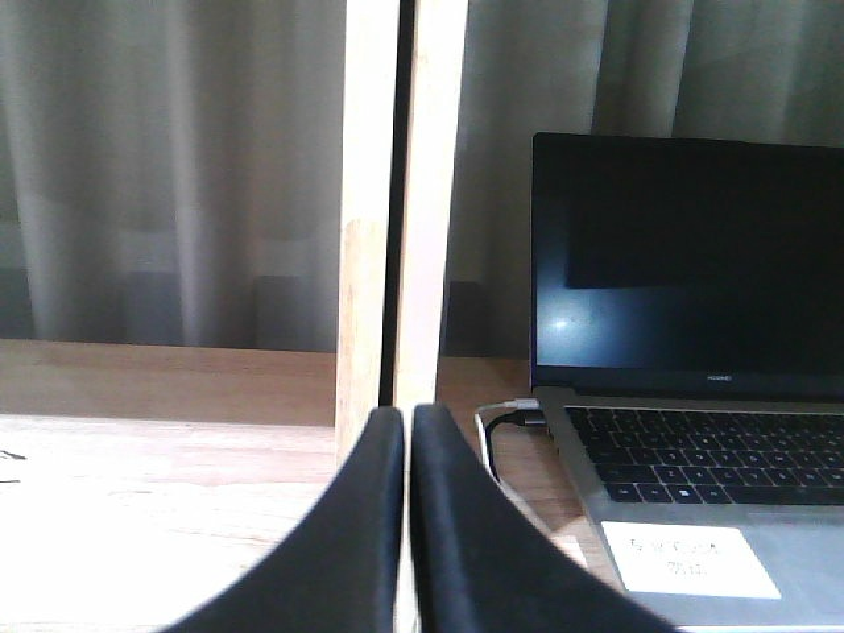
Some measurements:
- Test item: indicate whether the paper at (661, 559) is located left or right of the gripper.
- right
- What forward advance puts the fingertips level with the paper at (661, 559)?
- 16.9 centimetres
